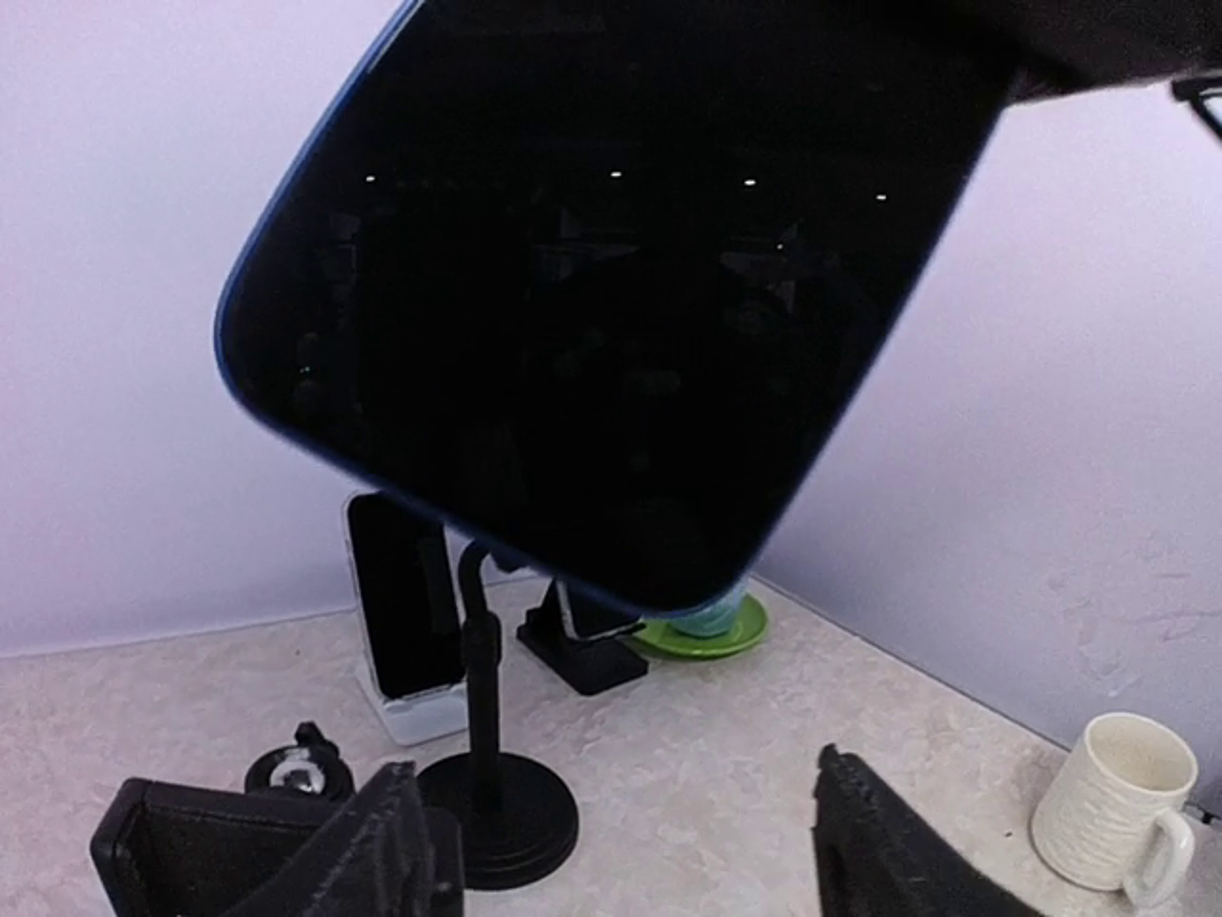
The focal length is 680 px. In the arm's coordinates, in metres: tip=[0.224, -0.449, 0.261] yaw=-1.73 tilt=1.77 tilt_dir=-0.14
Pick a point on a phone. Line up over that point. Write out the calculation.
Phone: pixel (401, 562)
Spot straight below the gripper: (621, 793)
Error right in the picture ≈ -0.138 m
Error up in the picture ≈ 0.343 m
Picture right, in the arm's axes = (cos(yaw), sin(yaw)) = (cos(-1.73), sin(-1.73)) = (-0.159, -0.987)
Picture up, in the arm's axes = (-sin(yaw), cos(yaw)) = (0.987, -0.159)
Move = error right * picture right + error up * picture up = -0.138 * (-0.159, -0.987) + 0.343 * (0.987, -0.159) = (0.360, 0.082) m
New position = tip + move = (0.224, -0.449) + (0.360, 0.082) = (0.584, -0.367) m
Length of the move = sqrt(0.360^2 + 0.082^2) = 0.369 m
Lined up before moving (within 0.02 m)? 0.369 >= 0.02, so no
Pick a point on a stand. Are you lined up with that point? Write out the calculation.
Stand: pixel (516, 810)
Spot straight below the gripper: (621, 793)
Error right in the picture ≈ -0.040 m
Error up in the picture ≈ 0.229 m, ignoring height (the point only appears below the landing spot because of the viewpoint)
Picture right, in the arm's axes = (cos(yaw), sin(yaw)) = (cos(-1.73), sin(-1.73)) = (-0.159, -0.987)
Picture up, in the arm's axes = (-sin(yaw), cos(yaw)) = (0.987, -0.159)
Move = error right * picture right + error up * picture up = -0.040 * (-0.159, -0.987) + 0.229 * (0.987, -0.159) = (0.232, 0.003) m
New position = tip + move = (0.224, -0.449) + (0.232, 0.003) = (0.456, -0.446) m
Length of the move = sqrt(0.232^2 + 0.003^2) = 0.232 m
Lined up (within 0.02 m)? 0.232 >= 0.02, so no
